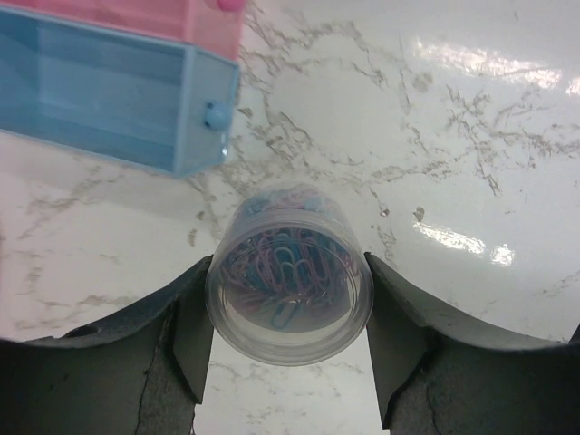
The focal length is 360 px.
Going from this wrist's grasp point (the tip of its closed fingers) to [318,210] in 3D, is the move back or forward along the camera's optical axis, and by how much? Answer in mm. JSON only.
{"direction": "back", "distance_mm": 19}

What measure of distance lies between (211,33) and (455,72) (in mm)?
162

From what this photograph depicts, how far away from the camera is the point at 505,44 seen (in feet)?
0.757

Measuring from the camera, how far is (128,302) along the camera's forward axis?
1.073ft

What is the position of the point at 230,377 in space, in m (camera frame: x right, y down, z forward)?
(-0.060, 0.147, 0.327)

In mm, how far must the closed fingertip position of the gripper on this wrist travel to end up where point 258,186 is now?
142

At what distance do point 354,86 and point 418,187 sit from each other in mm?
86

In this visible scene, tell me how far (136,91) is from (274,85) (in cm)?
11.1

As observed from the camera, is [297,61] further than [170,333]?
Yes

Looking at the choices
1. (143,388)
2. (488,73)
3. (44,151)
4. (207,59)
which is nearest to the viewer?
(143,388)

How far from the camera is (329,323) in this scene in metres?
0.124

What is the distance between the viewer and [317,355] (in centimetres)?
12.4

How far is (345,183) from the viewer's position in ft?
0.883

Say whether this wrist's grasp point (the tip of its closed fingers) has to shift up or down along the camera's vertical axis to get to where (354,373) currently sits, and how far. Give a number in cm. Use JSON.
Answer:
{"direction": "down", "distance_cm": 11.5}

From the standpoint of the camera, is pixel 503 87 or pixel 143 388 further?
pixel 503 87

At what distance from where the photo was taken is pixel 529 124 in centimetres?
23.9

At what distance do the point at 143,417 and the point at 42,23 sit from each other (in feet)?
1.075

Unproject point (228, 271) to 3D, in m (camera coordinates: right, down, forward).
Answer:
(-0.023, 0.018, 0.122)

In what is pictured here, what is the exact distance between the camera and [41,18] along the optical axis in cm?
20.2

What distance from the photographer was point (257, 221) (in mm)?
120

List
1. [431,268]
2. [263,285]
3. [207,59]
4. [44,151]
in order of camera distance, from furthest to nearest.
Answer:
[44,151], [431,268], [207,59], [263,285]

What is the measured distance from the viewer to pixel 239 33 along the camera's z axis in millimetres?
256

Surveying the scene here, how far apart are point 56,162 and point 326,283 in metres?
0.295

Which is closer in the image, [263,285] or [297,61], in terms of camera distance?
[263,285]

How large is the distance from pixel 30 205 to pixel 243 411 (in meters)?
0.275

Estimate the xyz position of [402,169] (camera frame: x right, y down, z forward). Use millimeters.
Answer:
(79, -36, 260)

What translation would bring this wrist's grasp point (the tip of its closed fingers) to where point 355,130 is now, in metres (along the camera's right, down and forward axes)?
(0.046, -0.083, 0.110)
